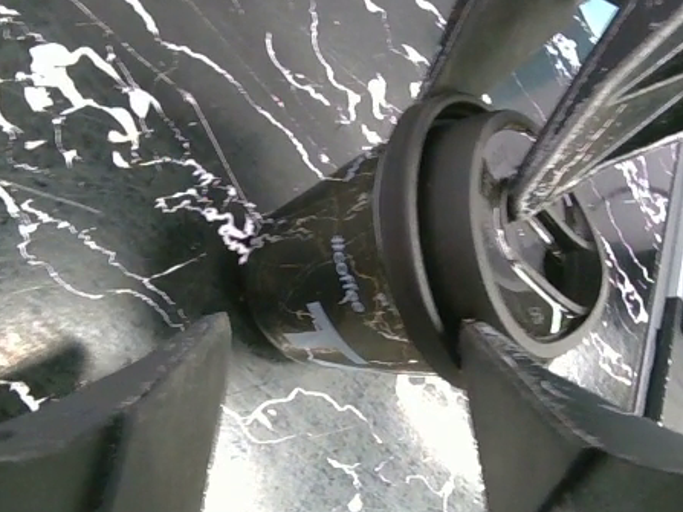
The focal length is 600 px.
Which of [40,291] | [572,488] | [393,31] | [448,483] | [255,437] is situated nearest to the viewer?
[572,488]

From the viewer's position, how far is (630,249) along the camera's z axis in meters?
0.456

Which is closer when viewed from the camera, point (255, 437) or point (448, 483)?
point (255, 437)

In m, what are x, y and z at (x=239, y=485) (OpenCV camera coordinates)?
(-0.036, 0.081, 0.211)

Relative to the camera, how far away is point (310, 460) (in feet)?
0.762

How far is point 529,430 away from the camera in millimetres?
95

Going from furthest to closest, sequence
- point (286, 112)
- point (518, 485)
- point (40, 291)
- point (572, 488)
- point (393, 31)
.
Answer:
point (393, 31), point (286, 112), point (40, 291), point (518, 485), point (572, 488)

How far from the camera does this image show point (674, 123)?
167 millimetres

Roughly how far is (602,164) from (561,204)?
1.6 cm

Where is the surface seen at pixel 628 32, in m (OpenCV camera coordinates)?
(0.066, -0.051, 0.135)

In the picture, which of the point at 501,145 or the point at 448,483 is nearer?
the point at 501,145

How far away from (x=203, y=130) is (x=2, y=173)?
0.073 meters

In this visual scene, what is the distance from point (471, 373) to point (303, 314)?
68mm

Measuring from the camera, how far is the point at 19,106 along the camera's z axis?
187mm

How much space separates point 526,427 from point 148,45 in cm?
19.1

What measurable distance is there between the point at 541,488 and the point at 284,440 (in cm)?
15.1

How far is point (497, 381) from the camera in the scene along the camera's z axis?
11.5cm

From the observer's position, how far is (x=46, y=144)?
19.0 cm

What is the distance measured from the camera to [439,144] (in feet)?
0.510

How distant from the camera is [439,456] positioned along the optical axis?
0.279 m

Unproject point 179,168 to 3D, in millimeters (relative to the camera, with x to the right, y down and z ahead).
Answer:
(-59, -32, 219)

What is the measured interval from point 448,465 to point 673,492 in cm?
24.3

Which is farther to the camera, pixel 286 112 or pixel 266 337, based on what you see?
pixel 286 112
